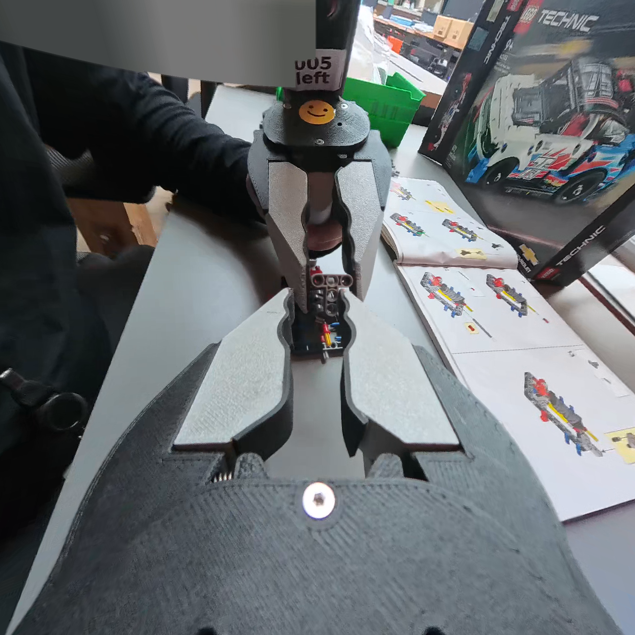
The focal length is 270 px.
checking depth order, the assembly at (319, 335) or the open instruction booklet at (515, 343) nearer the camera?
the assembly
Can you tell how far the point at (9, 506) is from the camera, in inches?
approx. 7.8 inches
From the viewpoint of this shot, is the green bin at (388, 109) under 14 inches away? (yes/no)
no
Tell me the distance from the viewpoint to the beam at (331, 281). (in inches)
approx. 5.9 inches
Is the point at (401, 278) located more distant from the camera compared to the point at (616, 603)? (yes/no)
yes
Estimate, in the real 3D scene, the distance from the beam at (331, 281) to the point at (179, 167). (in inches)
approx. 10.3 inches
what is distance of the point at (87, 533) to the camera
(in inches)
approx. 1.9 inches
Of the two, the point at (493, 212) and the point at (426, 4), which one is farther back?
the point at (426, 4)
